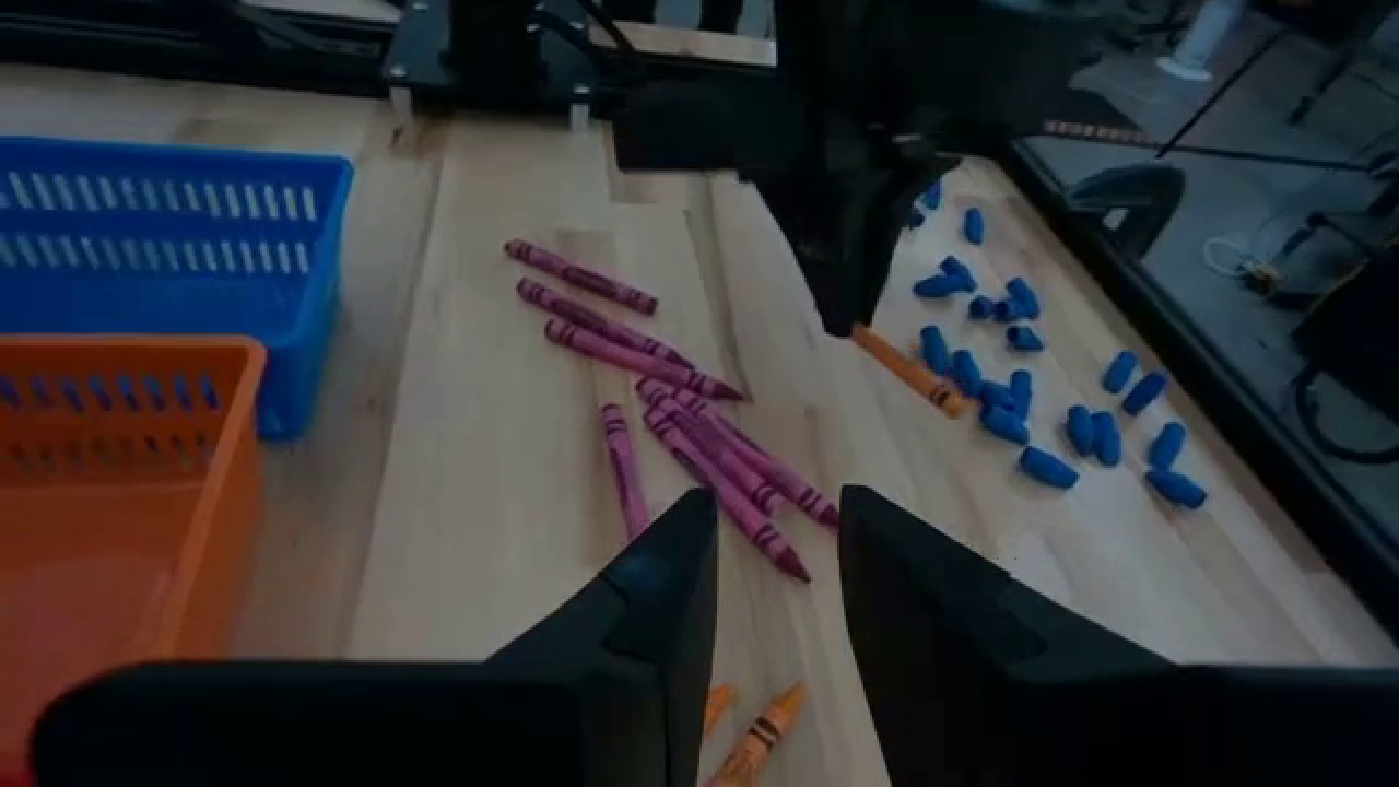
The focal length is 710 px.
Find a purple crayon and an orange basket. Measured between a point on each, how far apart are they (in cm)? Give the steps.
Purple crayon: pixel (750, 521), depth ≈ 26.1 cm
Orange basket: pixel (127, 438), depth ≈ 22.0 cm
Gap across the image ≈ 20.0 cm
Depth gap = 26.1 - 22.0 = 4.1 cm
Distance = √(gap across the image² + depth gap²) = √(20.0² + 4.1²) = 20.4 cm
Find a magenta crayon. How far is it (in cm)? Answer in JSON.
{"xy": [521, 250], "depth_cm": 35.3}
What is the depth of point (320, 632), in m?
0.212
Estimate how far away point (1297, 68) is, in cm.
390.9
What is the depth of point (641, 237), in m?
0.385
